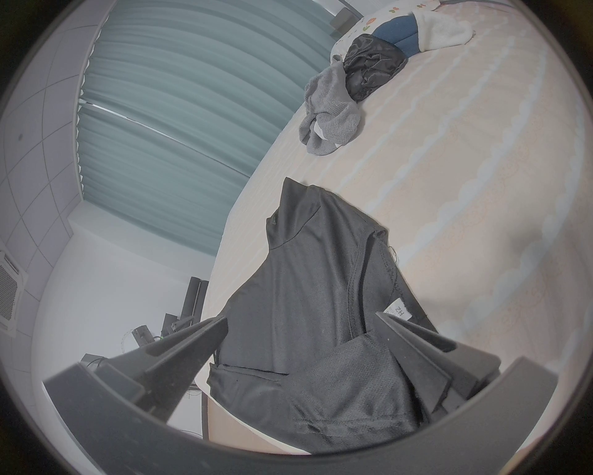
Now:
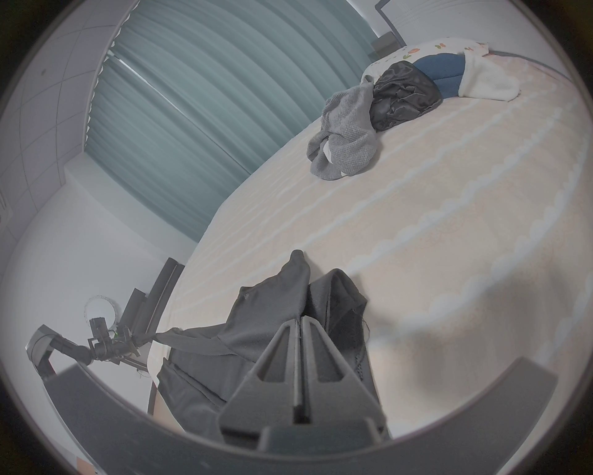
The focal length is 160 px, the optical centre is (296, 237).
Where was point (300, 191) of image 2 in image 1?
[303, 173]
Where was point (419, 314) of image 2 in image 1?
[430, 225]
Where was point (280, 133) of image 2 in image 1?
[269, 131]
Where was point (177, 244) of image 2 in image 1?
[196, 263]
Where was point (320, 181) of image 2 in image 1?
[318, 157]
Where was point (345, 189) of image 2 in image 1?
[343, 157]
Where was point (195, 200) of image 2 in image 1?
[204, 216]
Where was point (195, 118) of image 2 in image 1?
[184, 139]
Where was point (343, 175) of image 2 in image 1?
[337, 146]
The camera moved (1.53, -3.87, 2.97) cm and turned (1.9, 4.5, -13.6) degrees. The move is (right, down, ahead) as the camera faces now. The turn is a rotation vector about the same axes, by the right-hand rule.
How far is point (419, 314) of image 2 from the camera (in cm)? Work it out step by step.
Match in image 1: (430, 225)
Lens distortion: too large to triangulate
Depth by eye ≈ 9.8 cm
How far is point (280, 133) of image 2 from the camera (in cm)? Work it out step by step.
Match in image 1: (269, 131)
Lens distortion: too large to triangulate
Depth by eye ≈ 129.3 cm
